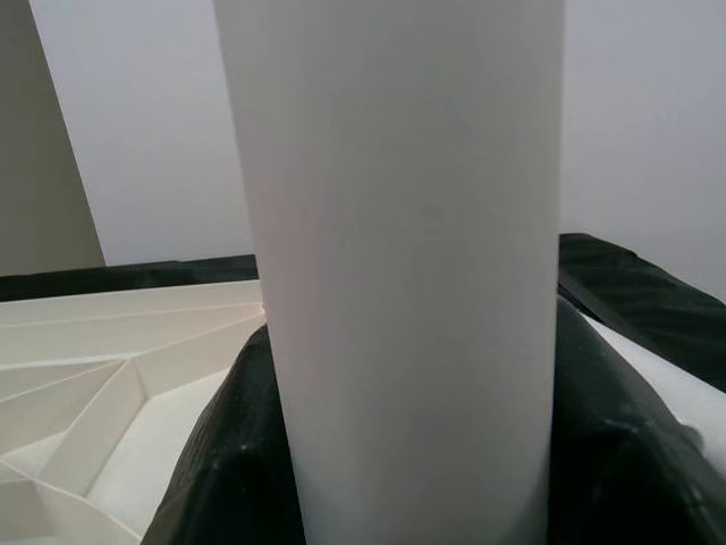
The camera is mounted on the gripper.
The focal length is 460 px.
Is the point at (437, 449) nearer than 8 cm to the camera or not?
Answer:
Yes
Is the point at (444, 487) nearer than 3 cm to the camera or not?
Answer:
No
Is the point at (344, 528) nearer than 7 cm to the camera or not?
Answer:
Yes
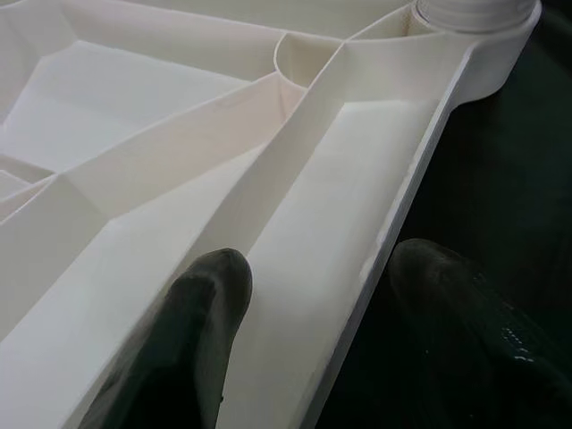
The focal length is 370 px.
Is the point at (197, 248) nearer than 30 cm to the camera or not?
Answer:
Yes
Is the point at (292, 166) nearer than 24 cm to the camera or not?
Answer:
Yes
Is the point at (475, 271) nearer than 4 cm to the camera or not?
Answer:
No
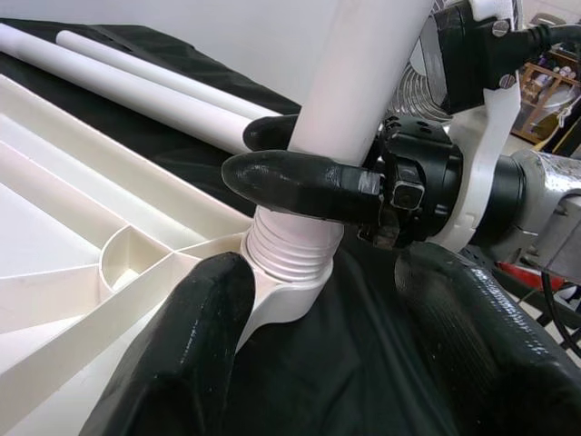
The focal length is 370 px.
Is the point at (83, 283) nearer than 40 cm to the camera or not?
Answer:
Yes
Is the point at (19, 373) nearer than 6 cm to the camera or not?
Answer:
No
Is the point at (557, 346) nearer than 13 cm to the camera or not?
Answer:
Yes
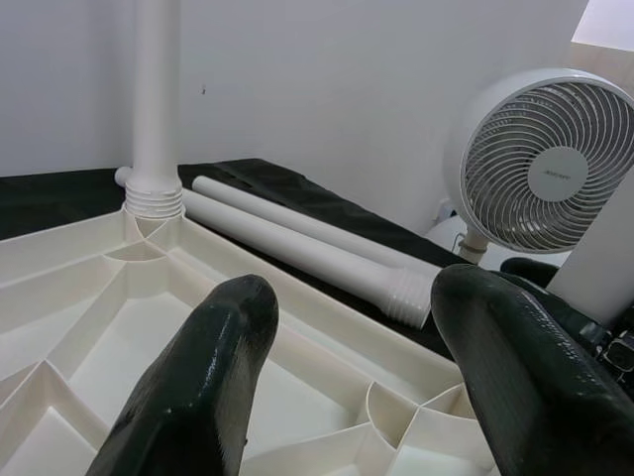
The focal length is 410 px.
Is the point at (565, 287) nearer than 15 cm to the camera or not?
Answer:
No
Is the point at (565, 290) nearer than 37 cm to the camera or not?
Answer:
Yes
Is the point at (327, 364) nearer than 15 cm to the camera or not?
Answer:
No
